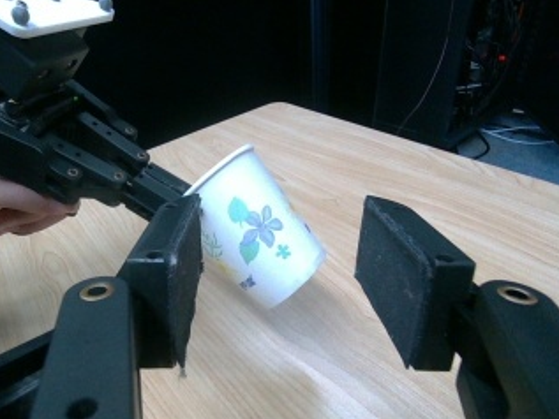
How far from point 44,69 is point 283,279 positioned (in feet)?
0.52

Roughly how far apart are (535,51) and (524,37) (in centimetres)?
9.1

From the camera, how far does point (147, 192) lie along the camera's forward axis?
0.20 meters

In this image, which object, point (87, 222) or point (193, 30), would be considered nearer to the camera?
point (87, 222)

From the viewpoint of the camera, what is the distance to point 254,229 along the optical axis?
0.21m

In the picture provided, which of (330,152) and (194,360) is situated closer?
(194,360)

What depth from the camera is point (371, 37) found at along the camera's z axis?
1.52 meters

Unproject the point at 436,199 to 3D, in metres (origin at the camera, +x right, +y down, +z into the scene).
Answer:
(0.171, -0.011, 0.438)

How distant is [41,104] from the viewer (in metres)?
0.19

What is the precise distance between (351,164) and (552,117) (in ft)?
4.90

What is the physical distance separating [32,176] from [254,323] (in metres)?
0.20

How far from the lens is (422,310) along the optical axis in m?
0.08

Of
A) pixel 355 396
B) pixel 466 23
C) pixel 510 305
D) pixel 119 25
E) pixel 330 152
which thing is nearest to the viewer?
pixel 510 305

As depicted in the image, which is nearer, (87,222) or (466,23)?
(87,222)

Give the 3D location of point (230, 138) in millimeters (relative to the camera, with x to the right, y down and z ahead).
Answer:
(-81, -115, 615)

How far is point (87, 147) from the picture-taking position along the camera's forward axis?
0.21 m

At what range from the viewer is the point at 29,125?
177mm

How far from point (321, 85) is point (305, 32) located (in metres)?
0.23

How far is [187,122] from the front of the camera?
125.5 centimetres

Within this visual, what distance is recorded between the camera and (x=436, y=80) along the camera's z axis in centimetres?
150.8

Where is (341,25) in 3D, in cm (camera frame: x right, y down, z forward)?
(24.2, -73.5, 155.3)

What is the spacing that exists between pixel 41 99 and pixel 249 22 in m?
1.25

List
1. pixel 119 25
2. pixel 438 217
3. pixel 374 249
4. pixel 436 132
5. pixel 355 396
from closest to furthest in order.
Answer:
pixel 374 249
pixel 355 396
pixel 438 217
pixel 119 25
pixel 436 132
